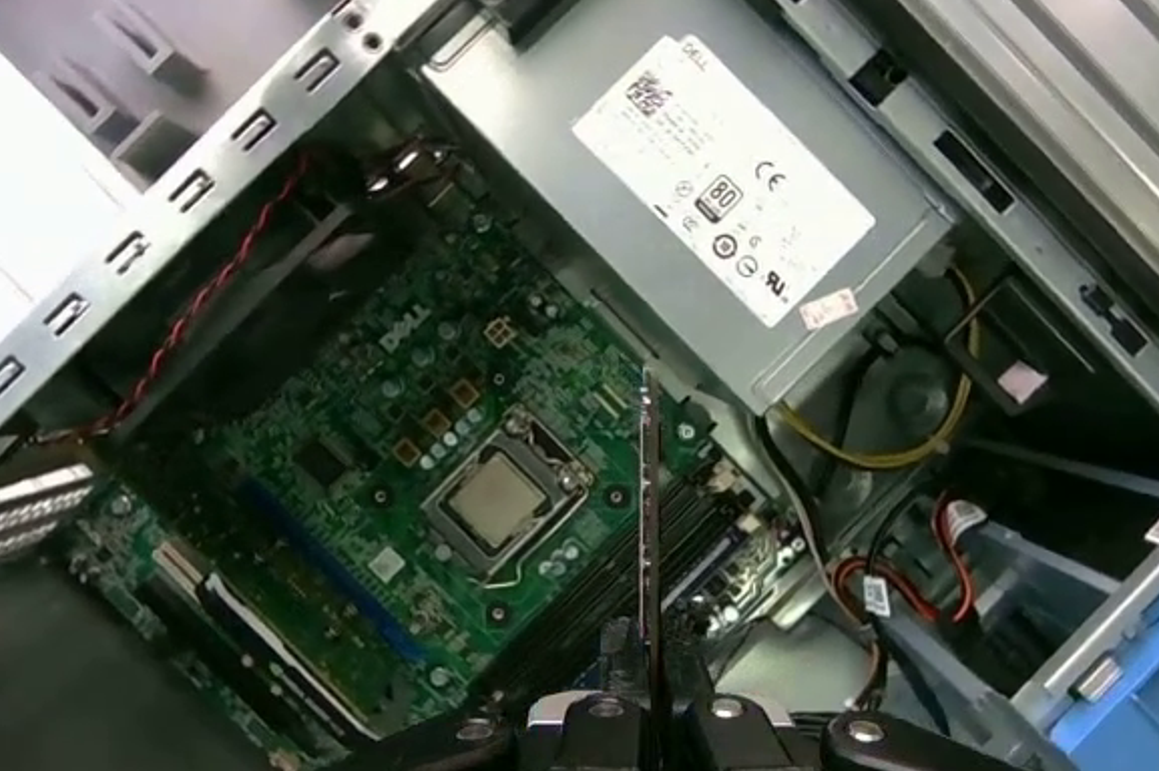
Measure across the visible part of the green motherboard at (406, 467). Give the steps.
Physical size ≈ 19.2 cm
Opposite edges: (230, 637), (578, 301)
Size in the image = √((578 − 230)² + (637 − 301)²) = 484 px
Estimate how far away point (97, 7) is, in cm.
35.9
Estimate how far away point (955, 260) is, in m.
0.28
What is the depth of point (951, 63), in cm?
20.6
